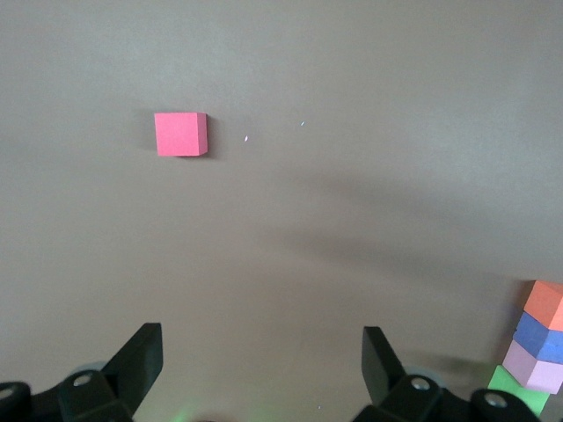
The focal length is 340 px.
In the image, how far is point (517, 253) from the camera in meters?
0.592

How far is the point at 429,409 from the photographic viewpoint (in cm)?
9.4

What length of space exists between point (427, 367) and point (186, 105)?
0.644 metres

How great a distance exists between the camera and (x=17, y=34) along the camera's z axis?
1.627 ft

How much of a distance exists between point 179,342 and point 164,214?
247mm

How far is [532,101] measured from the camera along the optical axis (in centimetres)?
52.7

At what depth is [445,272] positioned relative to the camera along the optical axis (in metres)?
0.600

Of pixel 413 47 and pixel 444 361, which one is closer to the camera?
pixel 413 47

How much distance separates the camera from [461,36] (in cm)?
50.3

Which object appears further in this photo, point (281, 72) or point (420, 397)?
point (281, 72)

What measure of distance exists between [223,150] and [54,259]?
35.3cm

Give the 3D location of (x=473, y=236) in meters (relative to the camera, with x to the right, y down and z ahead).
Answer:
(0.326, 0.037, 0.583)

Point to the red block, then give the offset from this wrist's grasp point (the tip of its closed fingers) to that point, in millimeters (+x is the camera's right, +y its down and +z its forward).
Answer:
(182, 134), offset (-133, -176, 314)

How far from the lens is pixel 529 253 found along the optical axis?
0.592 metres

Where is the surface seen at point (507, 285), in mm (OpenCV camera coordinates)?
(401, 127, 608)

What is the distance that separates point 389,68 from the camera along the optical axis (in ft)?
1.682

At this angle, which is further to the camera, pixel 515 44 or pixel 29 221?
pixel 29 221

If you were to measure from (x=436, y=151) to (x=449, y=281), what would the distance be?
234mm
